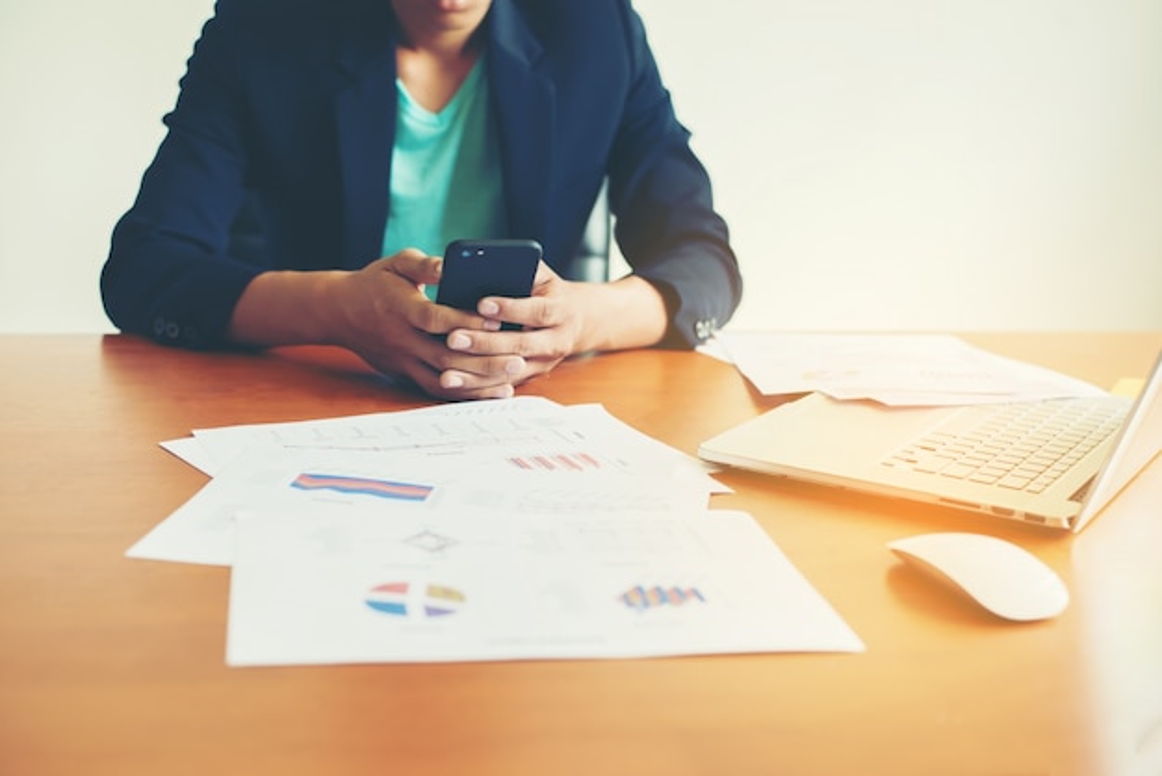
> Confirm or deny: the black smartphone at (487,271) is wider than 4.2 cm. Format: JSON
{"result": true}
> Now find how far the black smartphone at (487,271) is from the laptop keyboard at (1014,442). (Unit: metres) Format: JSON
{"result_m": 0.381}
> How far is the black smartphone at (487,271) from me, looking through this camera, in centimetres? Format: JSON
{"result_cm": 114.7}
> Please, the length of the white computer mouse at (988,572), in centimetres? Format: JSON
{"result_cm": 9.9}
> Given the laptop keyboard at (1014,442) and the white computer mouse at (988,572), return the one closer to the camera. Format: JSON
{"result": "white computer mouse"}
